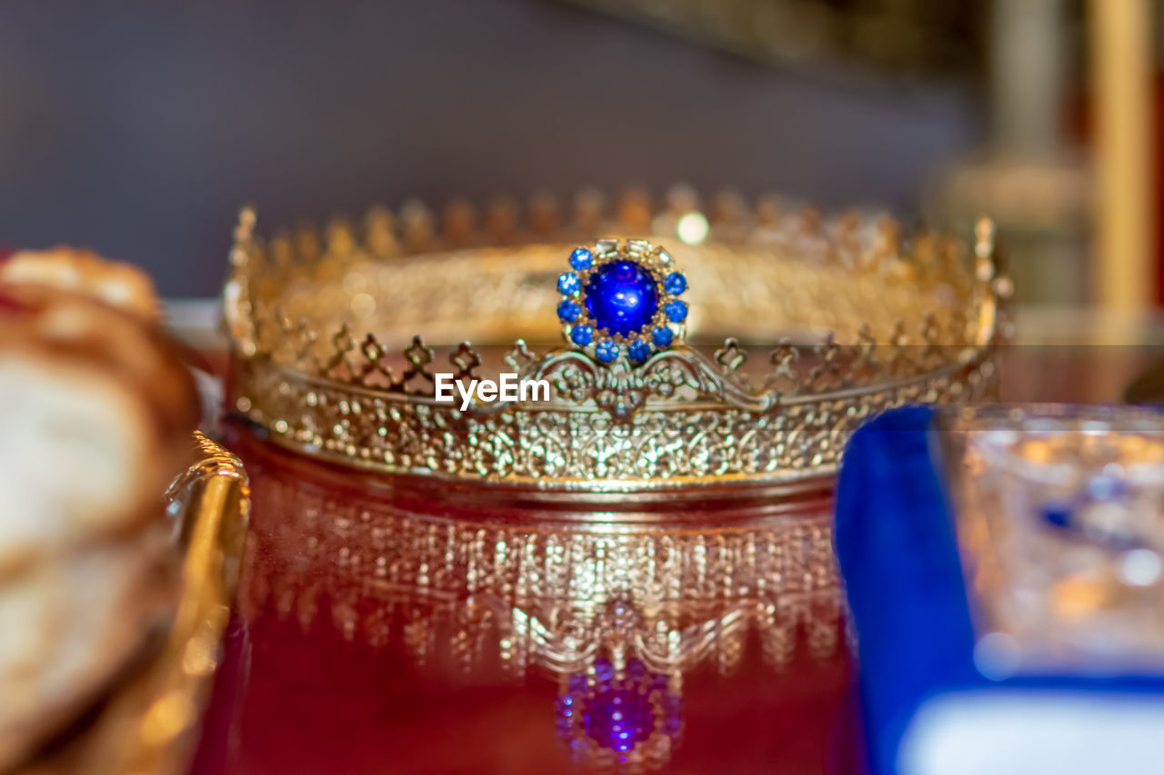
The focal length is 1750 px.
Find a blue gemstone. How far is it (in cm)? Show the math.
Pixel: (622, 297)
Edge pixels: (598, 268), (645, 327)
Apparent span = √((645 − 598)² + (327 − 268)²) = 75 px
Actual span ≈ 1.6 cm
Distance from the camera = focal length × actual span ÷ apparent span = 1750 × 1.6 ÷ 75 = 37.3 cm
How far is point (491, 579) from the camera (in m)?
0.335
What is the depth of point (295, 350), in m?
0.406
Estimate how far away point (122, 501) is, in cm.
25.4
